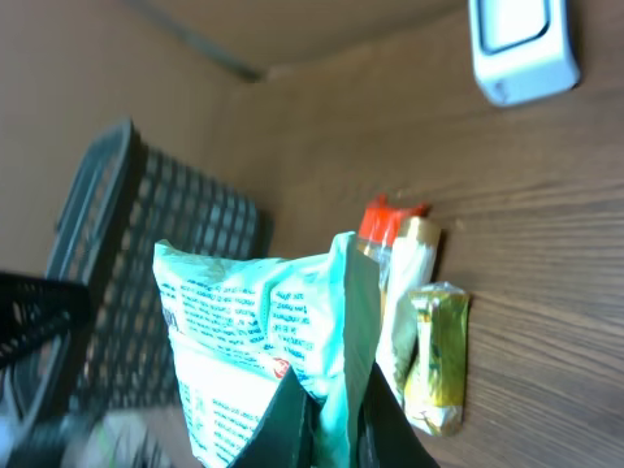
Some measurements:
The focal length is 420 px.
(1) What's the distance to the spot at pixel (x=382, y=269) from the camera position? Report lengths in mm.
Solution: approx. 485 millimeters
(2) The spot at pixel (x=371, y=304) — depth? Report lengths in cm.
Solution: approx. 9.2 centimeters
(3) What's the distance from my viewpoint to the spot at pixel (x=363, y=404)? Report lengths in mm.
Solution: approx. 73 millimeters
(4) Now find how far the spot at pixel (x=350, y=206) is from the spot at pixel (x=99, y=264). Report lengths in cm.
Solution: approx. 34.3 centimeters
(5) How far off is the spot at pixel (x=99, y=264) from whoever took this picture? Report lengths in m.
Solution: approx. 0.549 meters
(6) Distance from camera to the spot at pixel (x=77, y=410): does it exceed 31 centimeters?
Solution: yes
